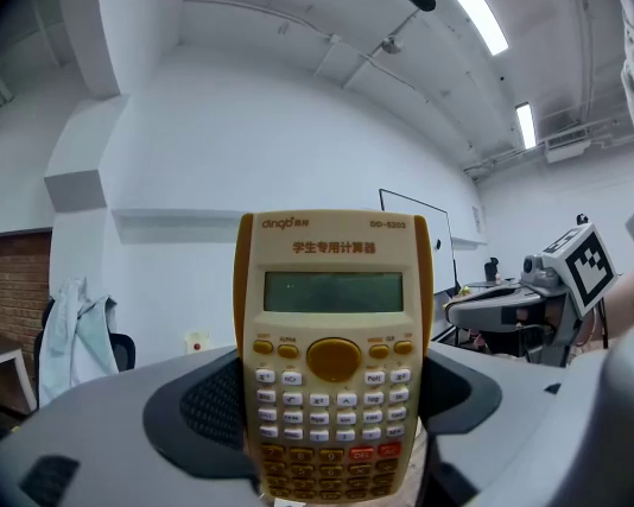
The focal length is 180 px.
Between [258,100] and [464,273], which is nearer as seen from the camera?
[258,100]

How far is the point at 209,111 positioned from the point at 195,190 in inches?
23.85

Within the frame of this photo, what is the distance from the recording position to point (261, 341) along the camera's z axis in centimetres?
6.7

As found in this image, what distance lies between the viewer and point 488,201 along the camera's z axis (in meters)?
3.06

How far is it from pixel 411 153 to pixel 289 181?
70.94 inches

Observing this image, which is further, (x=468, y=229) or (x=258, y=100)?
(x=468, y=229)

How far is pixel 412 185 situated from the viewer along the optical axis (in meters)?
1.80

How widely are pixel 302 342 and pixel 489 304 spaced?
201 millimetres

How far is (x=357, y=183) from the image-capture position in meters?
1.40

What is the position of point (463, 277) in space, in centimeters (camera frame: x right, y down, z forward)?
(226.6, 37.7, 226.4)

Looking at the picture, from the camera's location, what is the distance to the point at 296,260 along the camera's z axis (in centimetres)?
7.1

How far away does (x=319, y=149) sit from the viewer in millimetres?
1273

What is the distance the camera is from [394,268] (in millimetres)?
61

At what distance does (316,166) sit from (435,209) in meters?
1.37

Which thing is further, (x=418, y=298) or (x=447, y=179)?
(x=447, y=179)

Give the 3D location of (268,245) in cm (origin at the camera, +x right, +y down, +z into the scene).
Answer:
(-2.0, -0.3, 7.2)

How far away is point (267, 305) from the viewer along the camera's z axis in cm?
7.0
